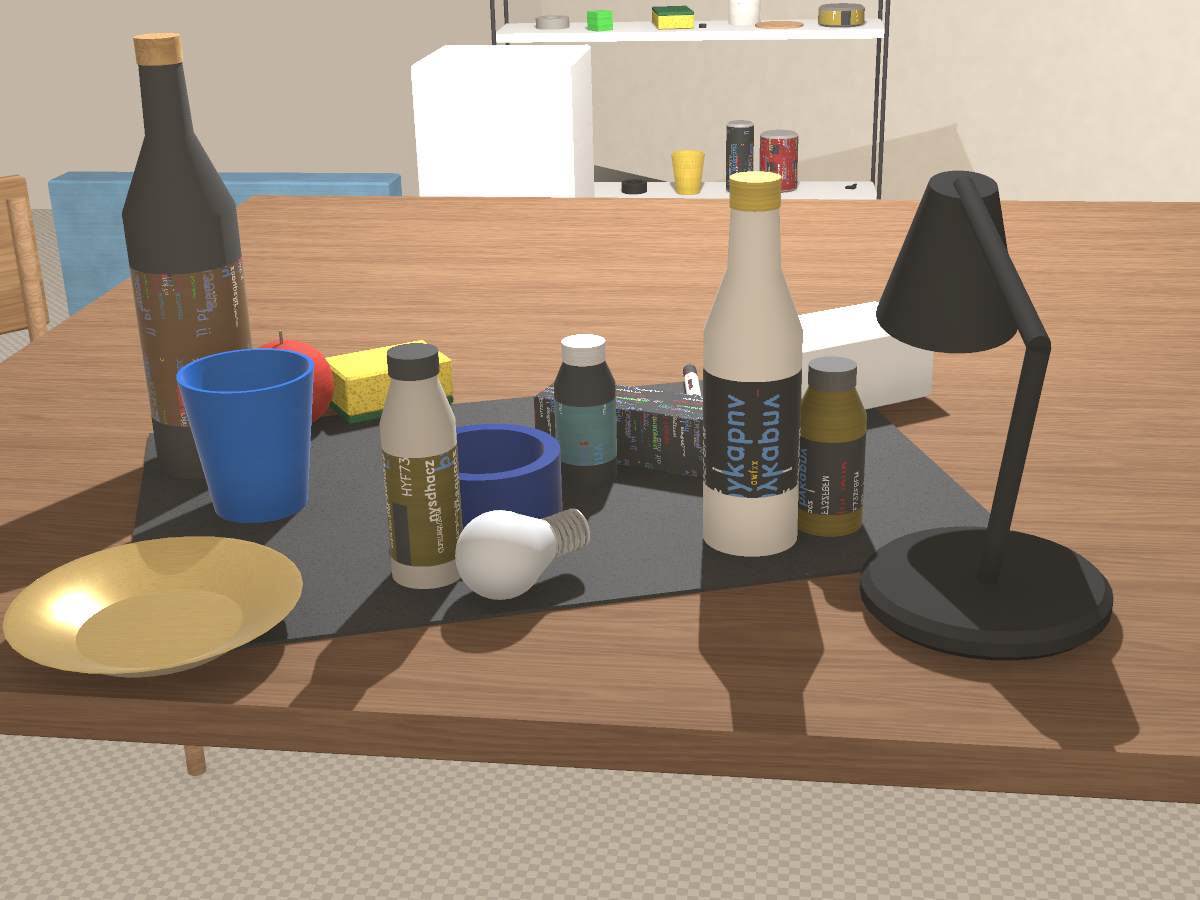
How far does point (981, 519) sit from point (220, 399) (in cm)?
49.4

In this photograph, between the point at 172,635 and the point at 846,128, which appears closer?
the point at 172,635

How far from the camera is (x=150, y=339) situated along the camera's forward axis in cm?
104.7

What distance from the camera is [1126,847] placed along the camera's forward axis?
6.843 ft

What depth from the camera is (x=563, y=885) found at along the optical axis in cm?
203.9

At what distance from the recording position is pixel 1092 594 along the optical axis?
85.0 cm

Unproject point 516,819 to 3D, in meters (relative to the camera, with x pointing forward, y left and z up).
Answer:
(2.177, 0.120, -0.529)

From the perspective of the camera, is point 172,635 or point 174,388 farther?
point 174,388

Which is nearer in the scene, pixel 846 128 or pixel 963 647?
pixel 963 647

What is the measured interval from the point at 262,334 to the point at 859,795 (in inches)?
48.36

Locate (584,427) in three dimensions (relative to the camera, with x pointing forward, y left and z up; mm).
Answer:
(1035, 11, 15)

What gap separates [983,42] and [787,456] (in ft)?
13.555

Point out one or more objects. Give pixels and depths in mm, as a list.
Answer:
- marker (691, 380): 1211 mm

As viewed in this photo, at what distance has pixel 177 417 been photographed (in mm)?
1062

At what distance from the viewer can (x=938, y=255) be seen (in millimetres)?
897

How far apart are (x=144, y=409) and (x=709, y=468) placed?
0.517m

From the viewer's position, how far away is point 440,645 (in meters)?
0.856

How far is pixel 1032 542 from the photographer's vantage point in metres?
0.913
